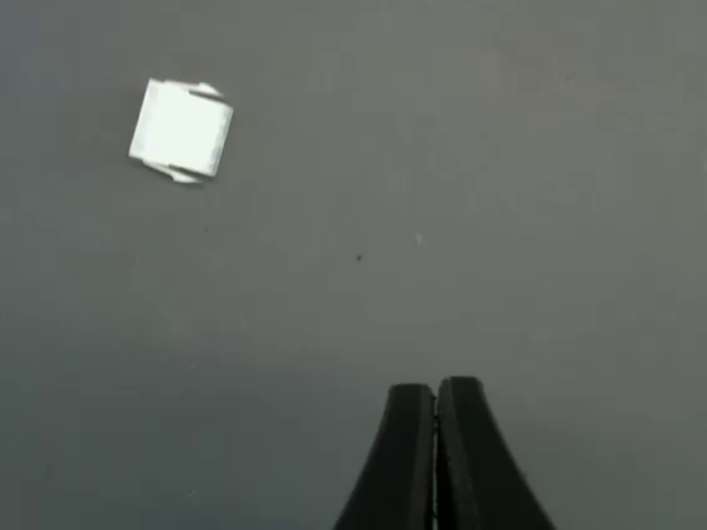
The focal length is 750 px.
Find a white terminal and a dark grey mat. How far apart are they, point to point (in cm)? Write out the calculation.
White terminal: pixel (182, 132), depth ≈ 23.5 cm
Dark grey mat: pixel (560, 182), depth ≈ 24.1 cm
Offset across the image ≈ 11.9 cm
Depth offset = 24.1 - 23.5 = 0.6 cm
Distance = √(offset across the image² + depth offset²) = √(11.9² + 0.6²) = 11.9 cm
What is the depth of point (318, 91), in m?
0.24
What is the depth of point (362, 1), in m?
0.24
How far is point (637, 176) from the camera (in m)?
0.24
